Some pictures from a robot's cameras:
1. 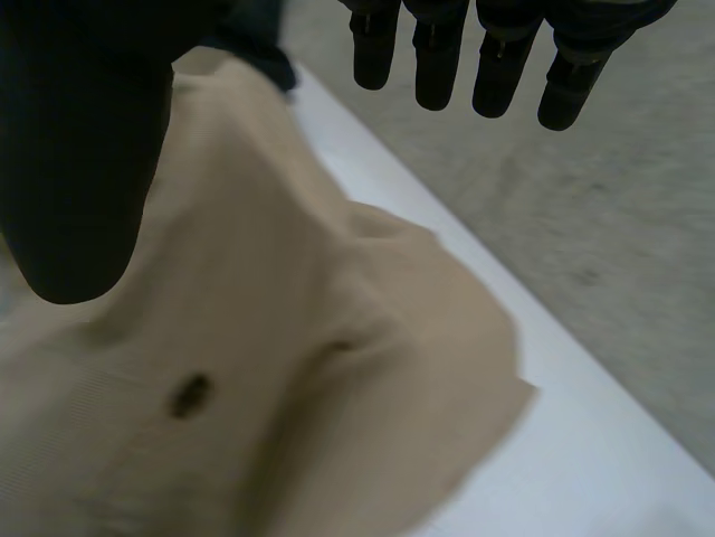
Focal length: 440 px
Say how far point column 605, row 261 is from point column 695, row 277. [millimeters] 99 mm
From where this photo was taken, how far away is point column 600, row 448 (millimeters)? 391 mm
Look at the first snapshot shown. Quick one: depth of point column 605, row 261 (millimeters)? 585 mm
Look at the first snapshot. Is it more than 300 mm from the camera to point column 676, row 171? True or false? true
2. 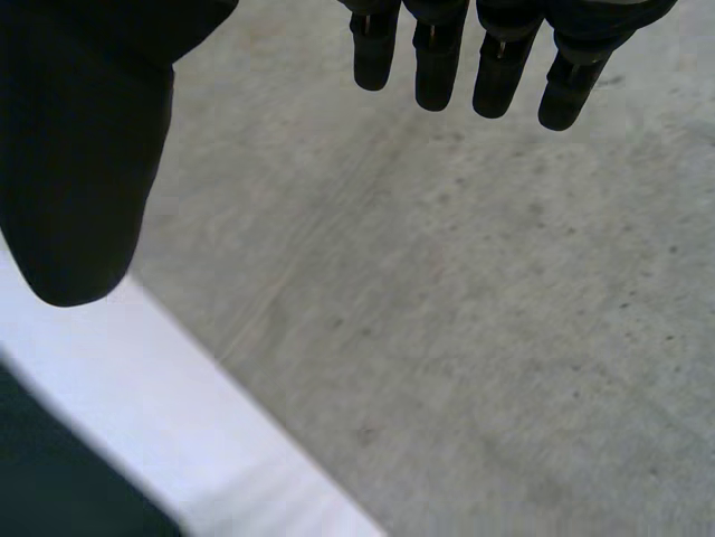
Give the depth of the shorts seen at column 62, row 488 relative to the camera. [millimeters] 295 mm
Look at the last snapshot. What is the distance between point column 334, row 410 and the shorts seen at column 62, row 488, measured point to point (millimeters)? 303 mm
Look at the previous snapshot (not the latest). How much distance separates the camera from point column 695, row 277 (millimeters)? 528 mm
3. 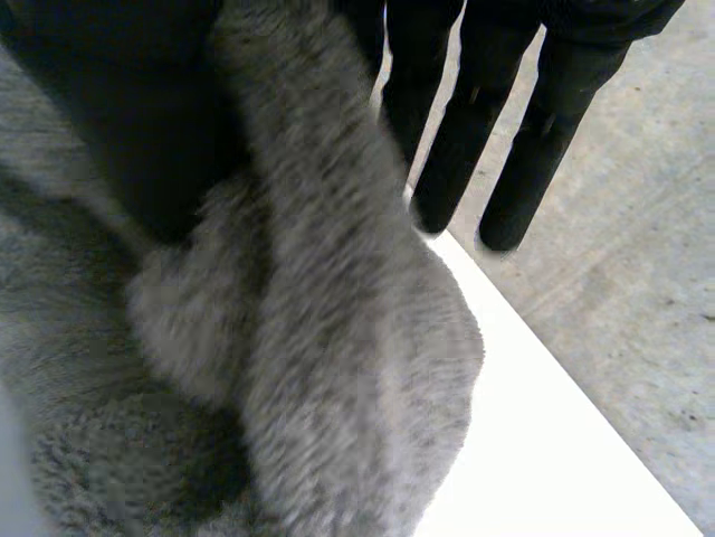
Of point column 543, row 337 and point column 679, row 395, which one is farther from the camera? point column 543, row 337
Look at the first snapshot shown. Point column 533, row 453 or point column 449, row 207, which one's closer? point column 533, row 453
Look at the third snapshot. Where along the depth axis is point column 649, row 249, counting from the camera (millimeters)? 555 mm
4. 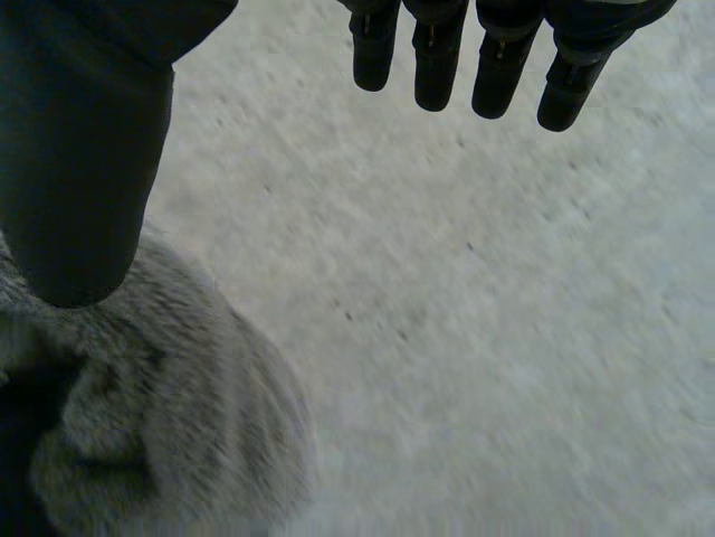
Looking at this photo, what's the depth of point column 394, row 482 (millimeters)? 589 mm
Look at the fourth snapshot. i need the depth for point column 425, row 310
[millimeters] 571 mm
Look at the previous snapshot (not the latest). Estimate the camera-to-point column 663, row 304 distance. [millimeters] 539 mm
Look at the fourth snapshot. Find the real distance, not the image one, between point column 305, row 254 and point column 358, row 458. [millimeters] 280 mm
